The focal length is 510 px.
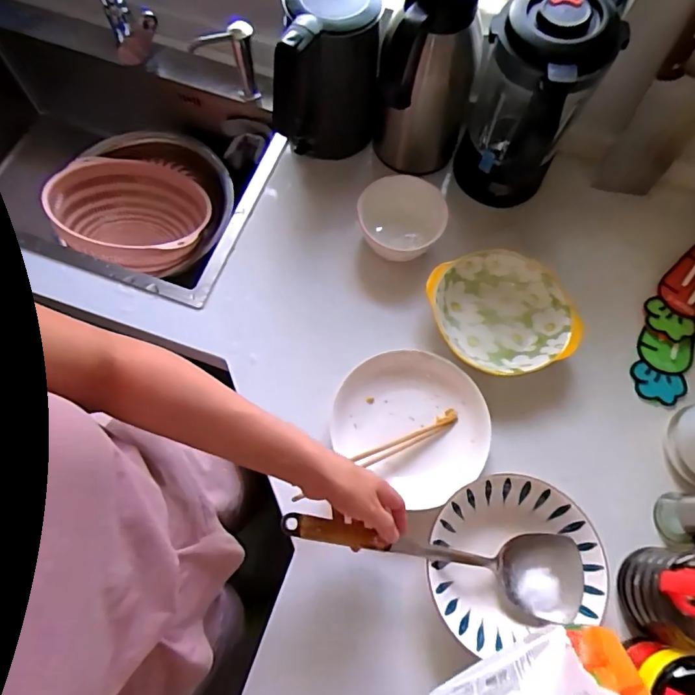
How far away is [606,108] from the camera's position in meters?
0.73

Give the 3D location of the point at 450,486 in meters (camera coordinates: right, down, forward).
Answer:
(0.132, 0.179, 0.650)

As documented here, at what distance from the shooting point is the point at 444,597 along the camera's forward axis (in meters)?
0.57

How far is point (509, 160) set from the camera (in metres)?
0.71

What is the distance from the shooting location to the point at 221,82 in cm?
91.4

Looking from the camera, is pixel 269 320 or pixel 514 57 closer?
pixel 514 57

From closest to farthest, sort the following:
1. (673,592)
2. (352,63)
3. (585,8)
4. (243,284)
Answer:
(673,592)
(585,8)
(352,63)
(243,284)

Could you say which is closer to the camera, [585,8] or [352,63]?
[585,8]

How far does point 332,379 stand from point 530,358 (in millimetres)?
275

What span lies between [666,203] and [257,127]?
713mm

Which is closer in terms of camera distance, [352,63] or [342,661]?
[342,661]

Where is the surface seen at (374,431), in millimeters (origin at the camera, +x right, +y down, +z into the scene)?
(37, 114, 688)

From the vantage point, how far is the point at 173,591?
1.325 feet

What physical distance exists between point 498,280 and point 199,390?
477mm

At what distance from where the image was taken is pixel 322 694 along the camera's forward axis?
57.5 cm

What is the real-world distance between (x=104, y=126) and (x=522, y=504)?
109.8 cm

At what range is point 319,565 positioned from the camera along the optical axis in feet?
2.06

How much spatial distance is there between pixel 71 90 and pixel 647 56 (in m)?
1.02

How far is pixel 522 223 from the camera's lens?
833mm

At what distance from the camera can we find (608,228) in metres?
0.85

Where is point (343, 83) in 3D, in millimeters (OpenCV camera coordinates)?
(-5, -359, 690)

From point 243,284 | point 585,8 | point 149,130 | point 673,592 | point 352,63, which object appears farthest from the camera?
point 149,130

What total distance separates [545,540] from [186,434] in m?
0.44
